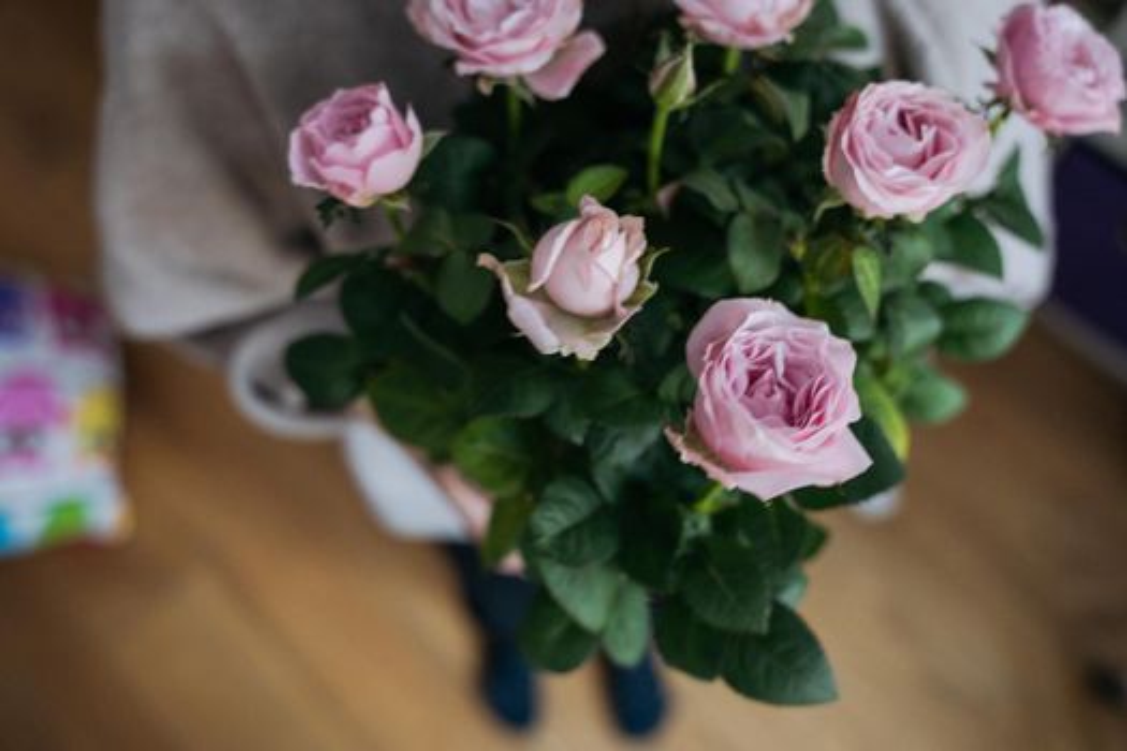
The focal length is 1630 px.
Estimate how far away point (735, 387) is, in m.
0.43
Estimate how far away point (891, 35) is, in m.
0.60
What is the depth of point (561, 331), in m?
0.44
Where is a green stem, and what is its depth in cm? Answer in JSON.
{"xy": [657, 149], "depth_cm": 51.3}
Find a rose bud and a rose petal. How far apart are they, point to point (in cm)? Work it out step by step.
Rose bud: at (771, 402), depth ~ 42.7 cm
Rose petal: at (565, 67), depth ~ 48.9 cm
Difference in the image plane ~ 11.3 cm
Depth difference = 48.9 - 42.7 = 6.2 cm
Straight-line distance = sqrt(difference in the image plane**2 + depth difference**2) = sqrt(11.3**2 + 6.2**2) = 12.9 cm
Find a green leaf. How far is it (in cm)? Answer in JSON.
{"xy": [866, 481], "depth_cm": 47.2}
